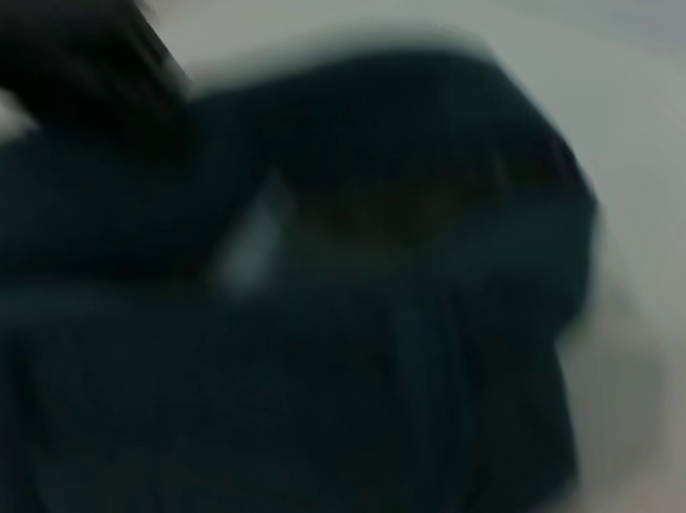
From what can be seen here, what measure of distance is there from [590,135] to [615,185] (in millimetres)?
52

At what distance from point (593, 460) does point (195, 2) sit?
0.535m

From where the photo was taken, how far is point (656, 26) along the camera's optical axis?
57.9 centimetres

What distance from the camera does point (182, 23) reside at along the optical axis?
0.755m

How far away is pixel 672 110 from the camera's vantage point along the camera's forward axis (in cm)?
52.8

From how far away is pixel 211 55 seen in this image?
708 mm

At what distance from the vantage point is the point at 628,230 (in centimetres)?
46.3

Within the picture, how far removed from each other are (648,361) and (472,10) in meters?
0.353

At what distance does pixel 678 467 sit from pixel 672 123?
0.737 feet

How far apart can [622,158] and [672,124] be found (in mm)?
36

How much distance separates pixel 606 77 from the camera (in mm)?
567

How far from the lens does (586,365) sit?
40.9cm

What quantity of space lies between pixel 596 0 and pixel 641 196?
189mm

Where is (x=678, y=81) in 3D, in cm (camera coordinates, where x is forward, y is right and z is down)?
(54.4, 19.0, -10.0)

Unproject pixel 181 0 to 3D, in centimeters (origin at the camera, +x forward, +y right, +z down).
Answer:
(78.4, -12.7, -20.2)

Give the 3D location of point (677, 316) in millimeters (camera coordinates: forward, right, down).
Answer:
(415, 145, 26)

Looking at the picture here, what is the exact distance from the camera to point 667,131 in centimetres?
51.7

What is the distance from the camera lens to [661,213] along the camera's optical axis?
1.534 feet
